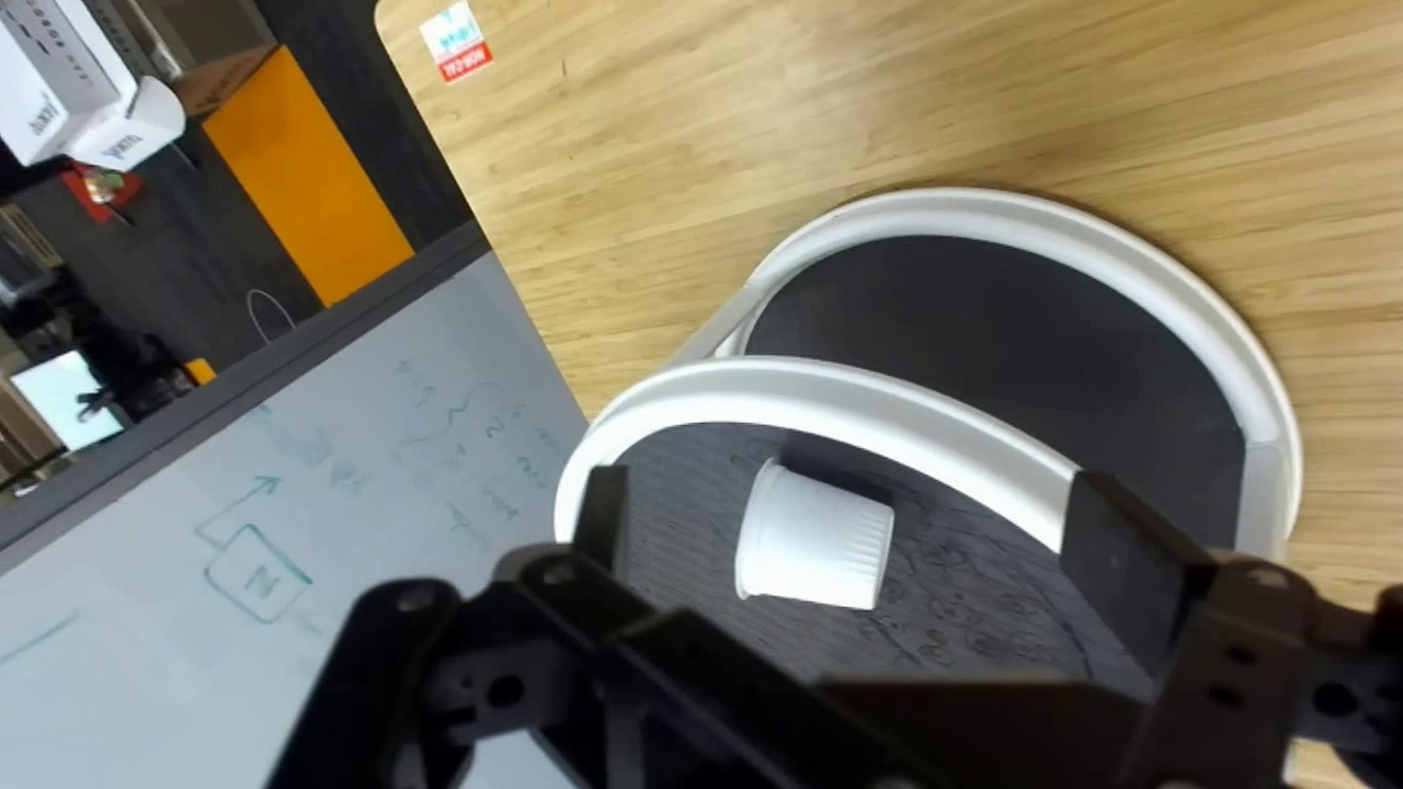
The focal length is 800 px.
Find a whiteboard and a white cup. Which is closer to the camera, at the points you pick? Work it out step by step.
Whiteboard: pixel (328, 526), depth: about 95.4 cm
White cup: pixel (817, 536), depth: about 26.0 cm
Compare the depths: 26.0 < 95.4
Closer: white cup
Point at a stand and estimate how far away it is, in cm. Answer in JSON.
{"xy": [877, 399], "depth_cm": 25.8}
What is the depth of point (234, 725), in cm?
84.8
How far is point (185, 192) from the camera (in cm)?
258.7
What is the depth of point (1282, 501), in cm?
33.3
